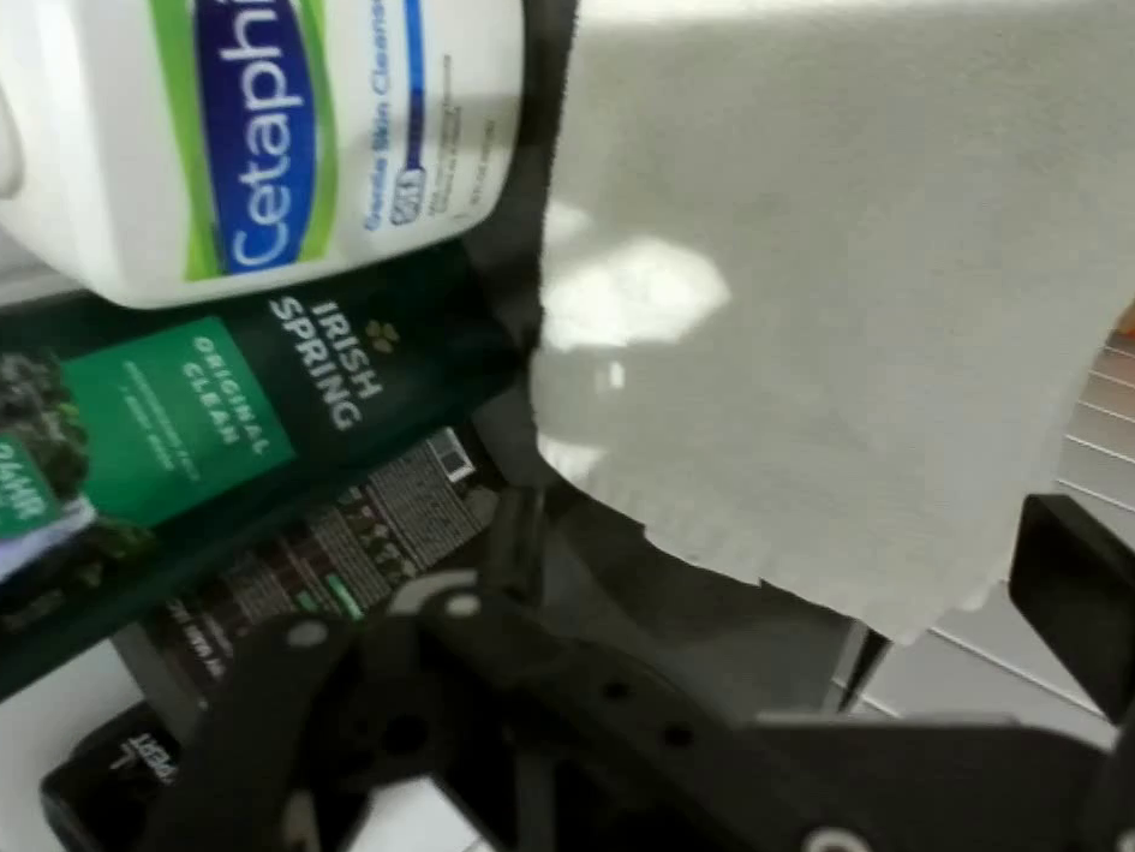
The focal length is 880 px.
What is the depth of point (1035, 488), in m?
0.24
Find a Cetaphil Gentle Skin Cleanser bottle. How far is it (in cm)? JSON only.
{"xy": [257, 132], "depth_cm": 21.1}
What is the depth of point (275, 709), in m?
0.09
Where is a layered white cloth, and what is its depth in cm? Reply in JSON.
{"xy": [868, 302], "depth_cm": 23.3}
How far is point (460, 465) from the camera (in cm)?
33.9
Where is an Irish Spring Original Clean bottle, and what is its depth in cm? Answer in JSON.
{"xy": [246, 398], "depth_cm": 24.2}
